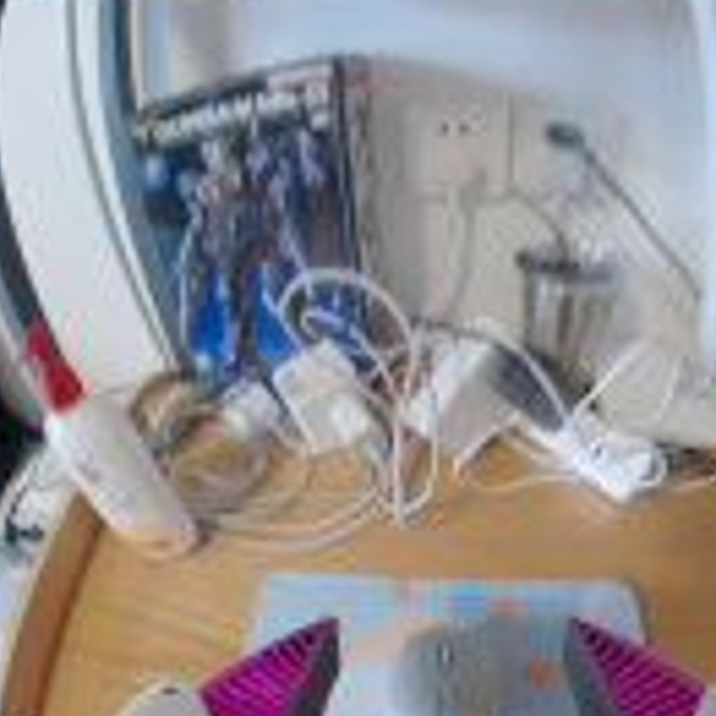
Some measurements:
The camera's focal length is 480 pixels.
Query: What is the distance between the camera and the point at (101, 478)? Answer in centimeters. Leave out the unit.
Result: 27.9
Query: What is the distance between the camera and the point at (560, 390)? Answer in centimeters. Leave out the unit.
Result: 30.0
Query: What is the distance between the camera and the point at (183, 407)? Answer in centimeters. Leave out the unit.
Result: 46.2
Query: What is the distance between the camera and the point at (429, 445)? Answer in centimeters. Leave out the unit.
Result: 38.7
Query: What is the distance between the camera and the point at (450, 276)? Answer in centimeters. Leave out the unit.
Result: 44.2
Query: What is the distance between the camera and the point at (647, 270)? Answer in centimeters. Leave out the unit.
Result: 38.9
